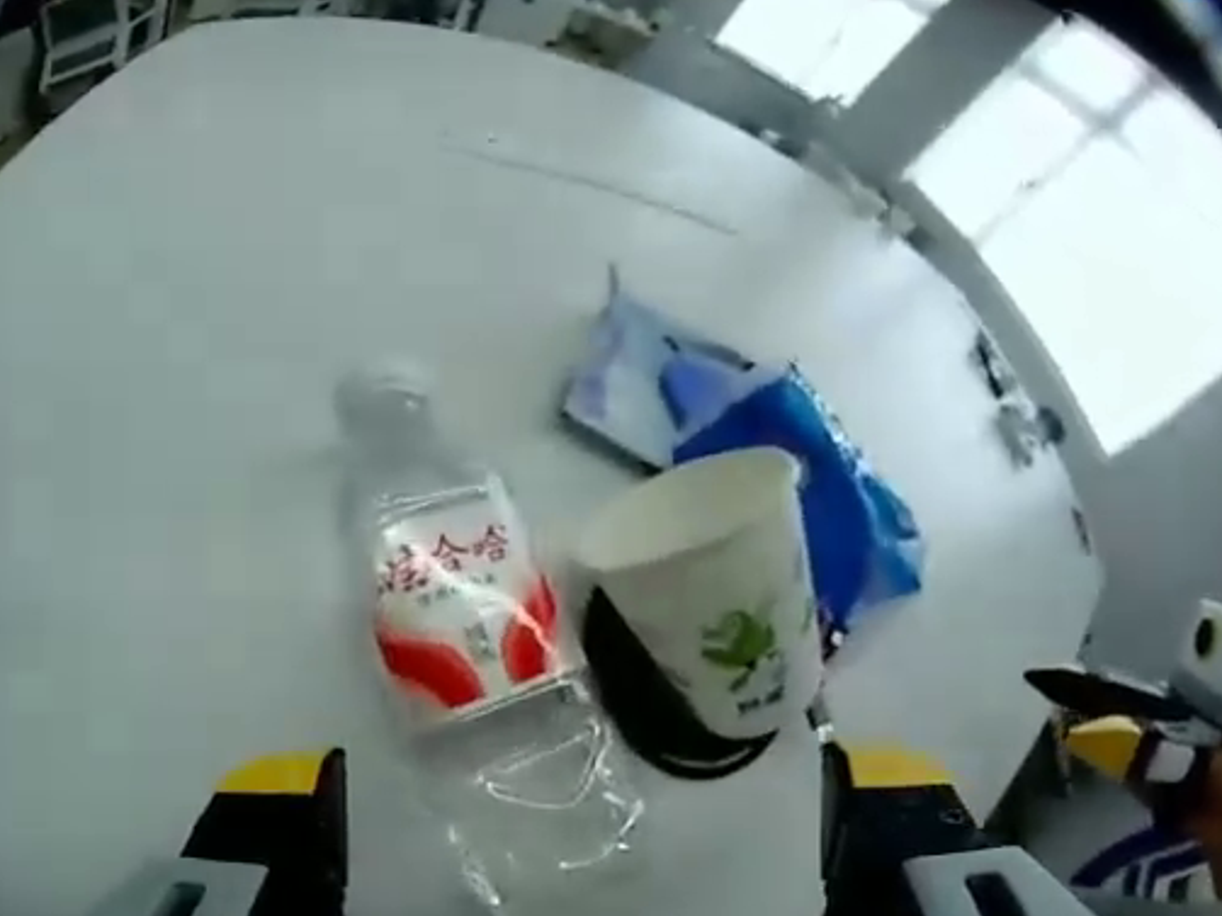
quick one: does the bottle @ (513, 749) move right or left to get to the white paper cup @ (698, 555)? Right.
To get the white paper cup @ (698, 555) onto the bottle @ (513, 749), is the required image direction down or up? Down.
